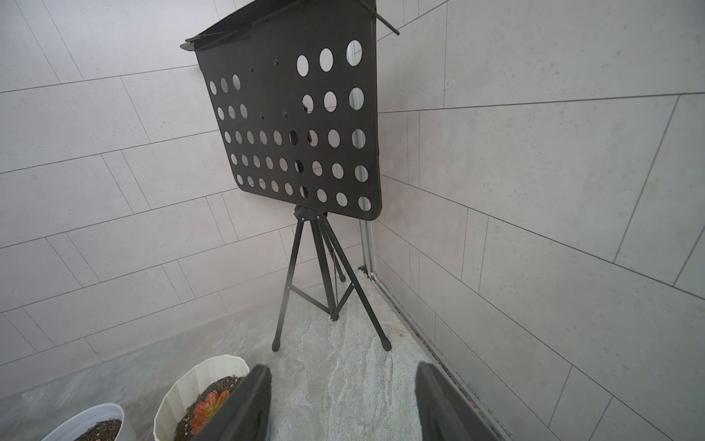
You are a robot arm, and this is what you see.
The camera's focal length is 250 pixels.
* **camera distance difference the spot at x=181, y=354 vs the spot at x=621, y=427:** 36.0 centimeters.
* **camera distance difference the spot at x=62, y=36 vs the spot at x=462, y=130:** 9.6 centimeters.
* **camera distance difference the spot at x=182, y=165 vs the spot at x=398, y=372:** 8.9 centimeters.
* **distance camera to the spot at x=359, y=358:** 53.0 centimeters.
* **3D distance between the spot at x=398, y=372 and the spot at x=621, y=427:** 30.2 centimeters.
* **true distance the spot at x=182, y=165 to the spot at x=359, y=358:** 57.6 centimeters.
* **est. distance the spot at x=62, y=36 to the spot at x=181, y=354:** 65.6 centimeters.
